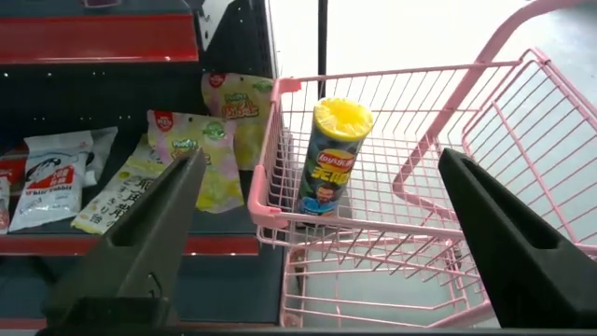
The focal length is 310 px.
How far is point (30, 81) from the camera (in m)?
0.675
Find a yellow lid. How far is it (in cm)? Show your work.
Pixel: (342, 117)
Opposite edges: (315, 108), (369, 130)
Apparent size = √((369 − 315)² + (130 − 108)²) = 58 px
True size ≈ 6.6 cm
Distance from the camera = focal length × true size / apparent size = 310 × 6.6 / 58 = 35.3 cm
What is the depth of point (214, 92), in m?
0.625
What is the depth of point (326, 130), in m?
0.334
